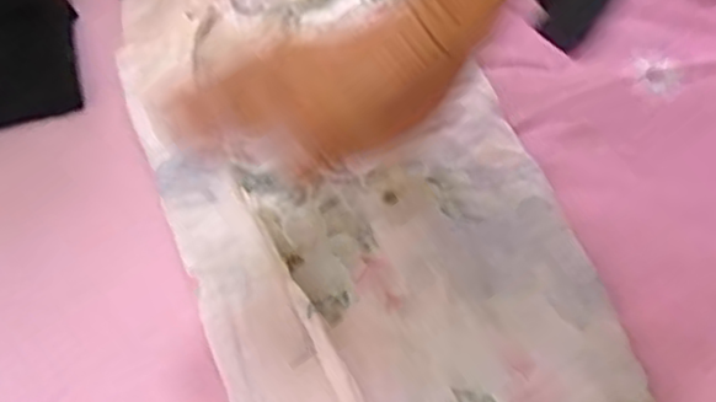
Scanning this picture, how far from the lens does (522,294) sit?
0.46 metres

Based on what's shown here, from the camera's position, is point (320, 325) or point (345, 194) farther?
point (345, 194)

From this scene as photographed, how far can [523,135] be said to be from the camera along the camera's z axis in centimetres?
51.2

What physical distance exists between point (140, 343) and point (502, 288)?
20.5 centimetres

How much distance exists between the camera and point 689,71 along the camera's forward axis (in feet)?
1.77

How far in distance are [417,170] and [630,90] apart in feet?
0.50

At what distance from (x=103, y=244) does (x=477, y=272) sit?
0.729ft

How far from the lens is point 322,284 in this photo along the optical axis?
0.48 m

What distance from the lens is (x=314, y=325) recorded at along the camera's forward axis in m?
0.46

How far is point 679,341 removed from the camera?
1.503 ft

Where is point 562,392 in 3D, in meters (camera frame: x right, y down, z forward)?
(0.107, 0.100, 0.435)

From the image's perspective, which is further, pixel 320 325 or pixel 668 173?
pixel 668 173

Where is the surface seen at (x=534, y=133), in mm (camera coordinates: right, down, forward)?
(108, -41, 512)

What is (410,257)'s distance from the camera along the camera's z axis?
47.9 centimetres

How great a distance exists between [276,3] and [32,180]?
0.617ft

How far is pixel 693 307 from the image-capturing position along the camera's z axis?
46.6cm

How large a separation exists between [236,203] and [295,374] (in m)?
0.11

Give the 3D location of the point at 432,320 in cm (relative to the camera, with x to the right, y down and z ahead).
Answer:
(4.2, 6.6, 46.4)

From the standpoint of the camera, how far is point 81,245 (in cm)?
50.6

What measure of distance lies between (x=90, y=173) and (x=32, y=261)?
0.213ft

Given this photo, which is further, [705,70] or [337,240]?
[705,70]
